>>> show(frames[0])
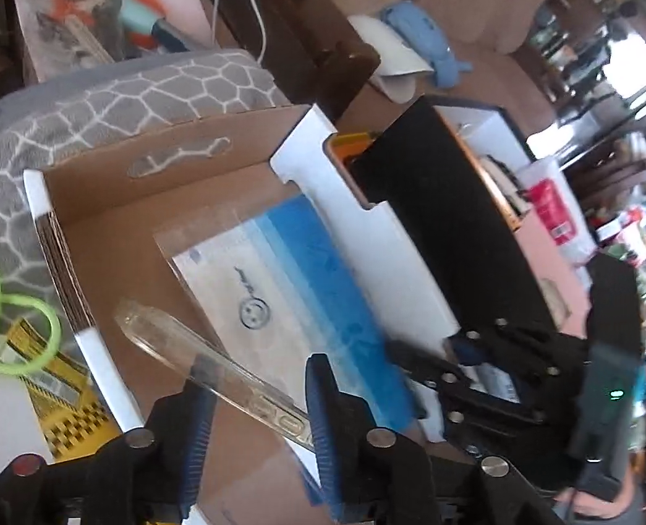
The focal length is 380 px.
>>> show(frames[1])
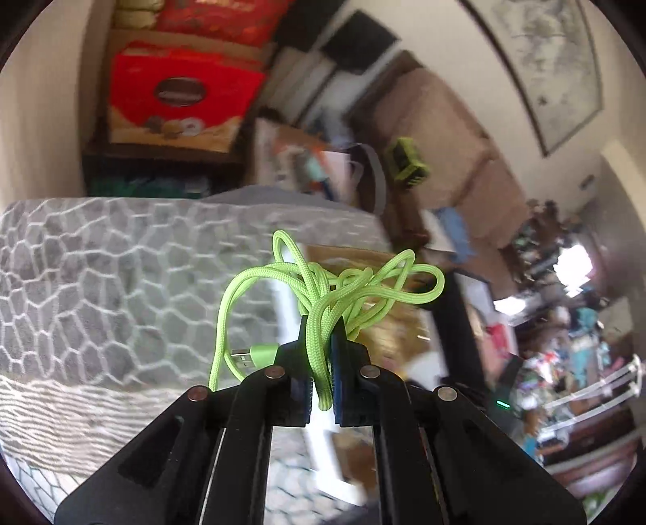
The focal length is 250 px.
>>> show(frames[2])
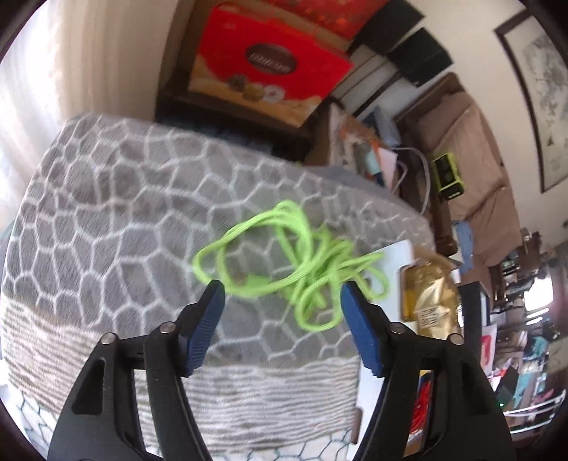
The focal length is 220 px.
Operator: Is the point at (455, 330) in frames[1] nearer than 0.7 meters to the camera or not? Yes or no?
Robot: yes
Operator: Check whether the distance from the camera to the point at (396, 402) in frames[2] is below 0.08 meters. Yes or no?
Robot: yes
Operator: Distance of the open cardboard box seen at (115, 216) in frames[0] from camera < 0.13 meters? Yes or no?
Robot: no
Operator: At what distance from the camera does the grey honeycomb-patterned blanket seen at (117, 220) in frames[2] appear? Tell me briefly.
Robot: It's 0.133 meters away.
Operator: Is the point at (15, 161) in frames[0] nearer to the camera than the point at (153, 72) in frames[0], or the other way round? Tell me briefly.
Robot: That would be the point at (15, 161) in frames[0].
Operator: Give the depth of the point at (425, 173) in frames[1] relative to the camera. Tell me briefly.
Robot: It's 0.605 meters away.
